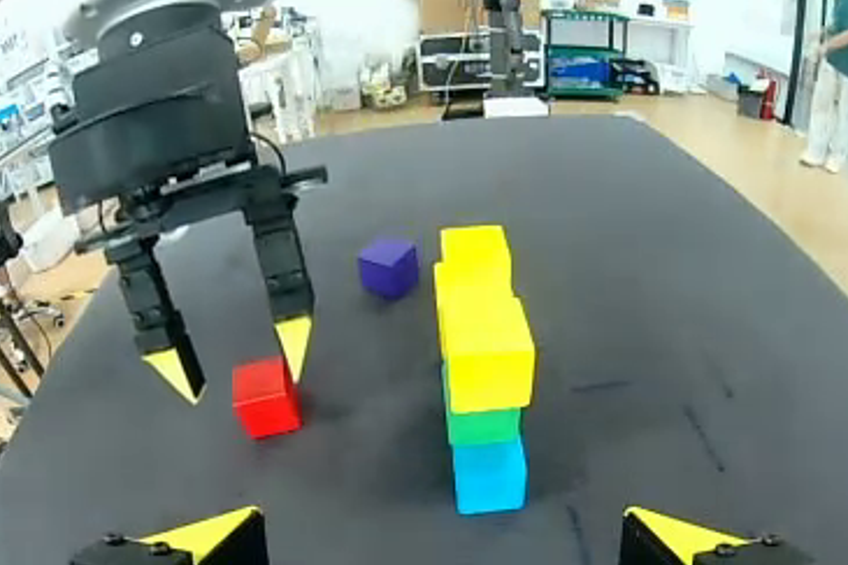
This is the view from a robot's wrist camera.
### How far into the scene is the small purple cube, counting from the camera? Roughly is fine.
roughly 33 cm

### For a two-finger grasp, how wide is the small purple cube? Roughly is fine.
roughly 4 cm

